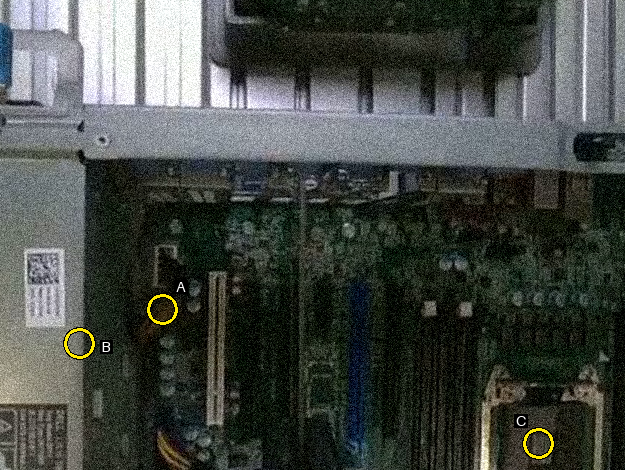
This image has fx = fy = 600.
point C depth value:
367 millimeters
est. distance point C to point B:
292 millimeters
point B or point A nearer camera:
Point B
